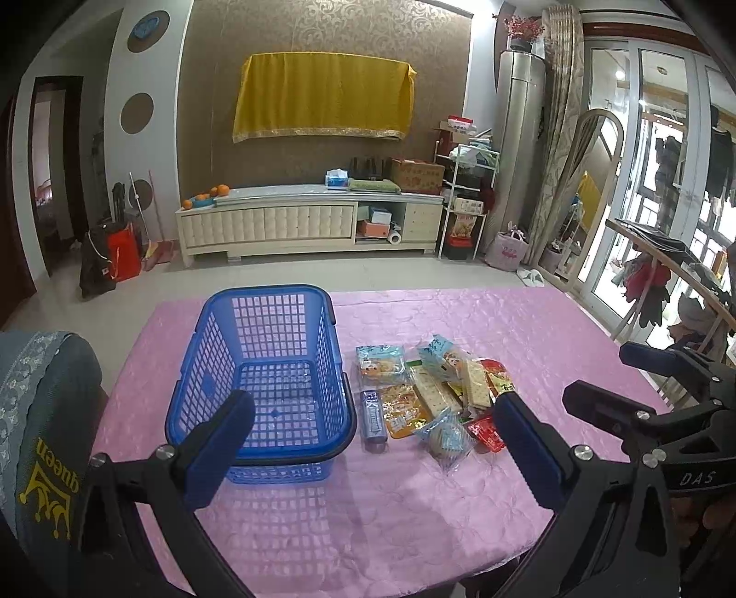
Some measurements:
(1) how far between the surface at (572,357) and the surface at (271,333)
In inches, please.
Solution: 23.9
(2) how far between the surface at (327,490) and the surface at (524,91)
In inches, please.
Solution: 87.3
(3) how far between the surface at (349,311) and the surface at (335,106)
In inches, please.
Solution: 60.2
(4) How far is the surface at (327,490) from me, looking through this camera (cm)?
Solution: 27.2
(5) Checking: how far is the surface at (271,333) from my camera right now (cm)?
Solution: 41.3
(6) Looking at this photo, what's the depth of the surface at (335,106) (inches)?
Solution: 55.9
